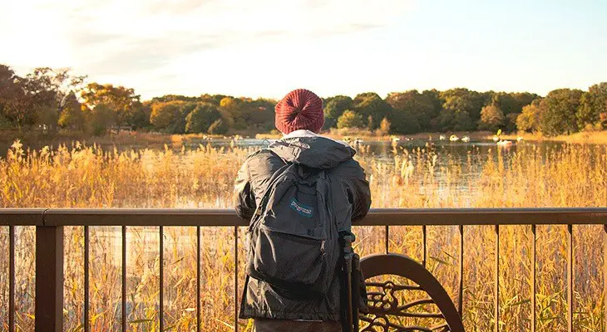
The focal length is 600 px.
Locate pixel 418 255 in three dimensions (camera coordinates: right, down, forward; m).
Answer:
(0.97, 0.75, 5.04)

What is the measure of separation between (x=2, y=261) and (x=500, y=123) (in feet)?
140

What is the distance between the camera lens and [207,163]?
12.4 m

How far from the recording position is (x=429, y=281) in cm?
253

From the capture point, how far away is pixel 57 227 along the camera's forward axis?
2719mm

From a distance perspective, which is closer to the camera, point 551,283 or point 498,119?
point 551,283

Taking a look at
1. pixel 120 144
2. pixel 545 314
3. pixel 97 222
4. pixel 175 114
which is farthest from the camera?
pixel 175 114

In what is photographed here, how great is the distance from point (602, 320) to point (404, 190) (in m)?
4.37

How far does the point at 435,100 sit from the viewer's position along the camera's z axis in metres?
47.9

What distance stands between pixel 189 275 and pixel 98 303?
0.77 meters

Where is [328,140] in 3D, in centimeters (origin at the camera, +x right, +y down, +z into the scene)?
(8, -8, 191)

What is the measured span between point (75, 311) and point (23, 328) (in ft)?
1.27

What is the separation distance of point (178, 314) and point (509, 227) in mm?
3095

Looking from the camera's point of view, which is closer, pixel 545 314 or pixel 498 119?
pixel 545 314

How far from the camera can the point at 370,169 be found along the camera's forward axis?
15.0 meters

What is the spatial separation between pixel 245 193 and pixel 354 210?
380mm

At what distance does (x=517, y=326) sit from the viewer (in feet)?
14.5

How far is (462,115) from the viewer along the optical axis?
45.3 metres

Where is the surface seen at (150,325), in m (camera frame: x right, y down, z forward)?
(-1.12, 1.17, 4.36)

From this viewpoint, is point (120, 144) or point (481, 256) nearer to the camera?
point (481, 256)

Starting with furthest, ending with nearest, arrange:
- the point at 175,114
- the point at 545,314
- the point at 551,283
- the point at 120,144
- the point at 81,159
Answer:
1. the point at 175,114
2. the point at 120,144
3. the point at 81,159
4. the point at 551,283
5. the point at 545,314

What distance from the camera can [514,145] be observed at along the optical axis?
34.6 meters

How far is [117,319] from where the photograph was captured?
4.82m
